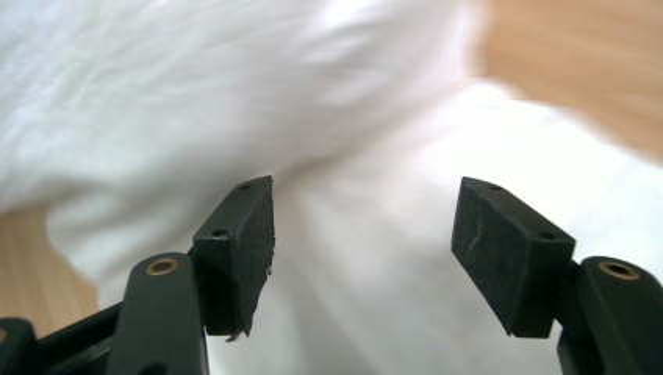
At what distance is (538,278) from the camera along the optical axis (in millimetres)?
71

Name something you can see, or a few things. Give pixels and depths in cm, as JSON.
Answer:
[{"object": "cloth", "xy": [366, 257], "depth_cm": 16.4}]

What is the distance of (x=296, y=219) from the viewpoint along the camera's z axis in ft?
0.584

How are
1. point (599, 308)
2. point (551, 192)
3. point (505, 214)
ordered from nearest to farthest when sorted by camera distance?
point (599, 308), point (505, 214), point (551, 192)

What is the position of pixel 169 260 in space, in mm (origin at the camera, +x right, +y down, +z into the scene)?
(-34, 15, 71)

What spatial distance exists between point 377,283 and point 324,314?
2.8cm

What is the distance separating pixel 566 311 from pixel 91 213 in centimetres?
21.7

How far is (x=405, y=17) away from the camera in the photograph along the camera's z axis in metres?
0.286

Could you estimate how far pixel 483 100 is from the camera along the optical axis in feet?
0.721

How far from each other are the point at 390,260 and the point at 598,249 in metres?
0.096

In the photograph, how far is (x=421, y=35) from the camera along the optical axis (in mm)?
269

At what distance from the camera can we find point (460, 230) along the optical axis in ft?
0.348

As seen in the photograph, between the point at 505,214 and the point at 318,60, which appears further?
the point at 318,60

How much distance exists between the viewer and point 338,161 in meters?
0.198

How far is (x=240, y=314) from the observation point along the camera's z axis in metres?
0.075

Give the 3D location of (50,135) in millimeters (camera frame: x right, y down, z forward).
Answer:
(-188, -35, 226)

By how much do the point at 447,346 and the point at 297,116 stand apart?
6.17 inches

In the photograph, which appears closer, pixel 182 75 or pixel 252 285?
pixel 252 285
